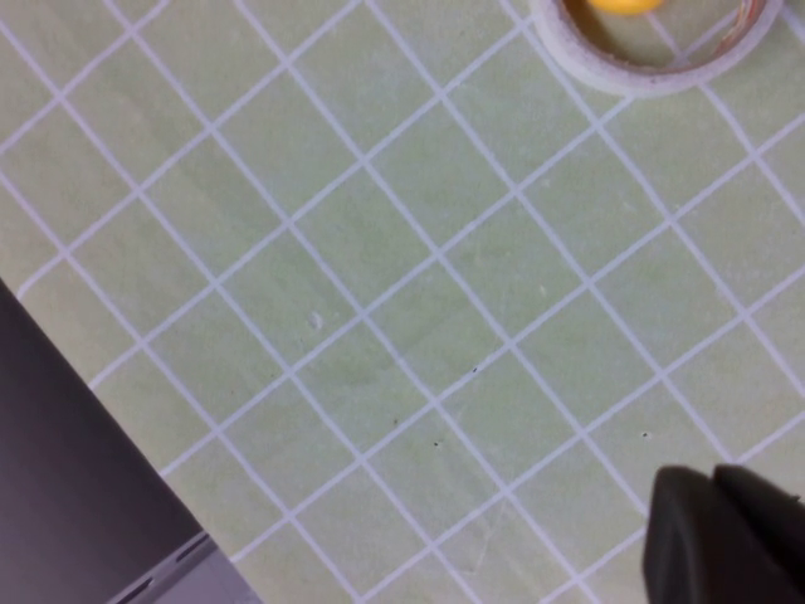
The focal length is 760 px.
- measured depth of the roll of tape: 29cm
